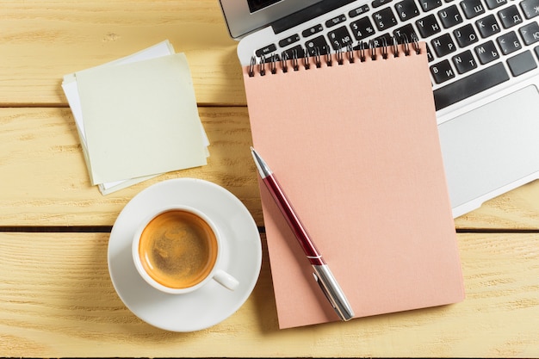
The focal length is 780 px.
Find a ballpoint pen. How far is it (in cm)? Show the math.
Pixel: (306, 242)
Edges: (250, 147), (349, 319)
Size in pixels = √((349 − 250)² + (319 − 147)²) = 198 px
Actual size ≈ 14.6 cm
Depth = focal length × actual size / size in pixels = 780 × 14.6 / 198 = 57.5 cm
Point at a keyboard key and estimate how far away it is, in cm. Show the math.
Pixel: (470, 85)
Edges: (434, 102), (505, 70)
Size in pixels = √((505 − 434)² + (102 − 70)²) = 78 px
Actual size ≈ 5.8 cm
Depth = focal length × actual size / size in pixels = 780 × 5.8 / 78 = 58.0 cm
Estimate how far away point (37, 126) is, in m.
0.607
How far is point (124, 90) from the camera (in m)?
0.602
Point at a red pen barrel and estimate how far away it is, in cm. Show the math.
Pixel: (294, 221)
Edges: (267, 176), (319, 264)
Size in pixels = √((319 − 267)² + (264 − 176)²) = 102 px
Actual size ≈ 7.5 cm
Depth = focal length × actual size / size in pixels = 780 × 7.5 / 102 = 57.4 cm
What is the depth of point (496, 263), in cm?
60.4
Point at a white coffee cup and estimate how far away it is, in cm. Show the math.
Pixel: (180, 250)
Edges: (137, 229), (238, 283)
Size in pixels = √((238 − 137)² + (283 − 229)²) = 115 px
Actual size ≈ 8.4 cm
Depth = focal length × actual size / size in pixels = 780 × 8.4 / 115 = 57.0 cm
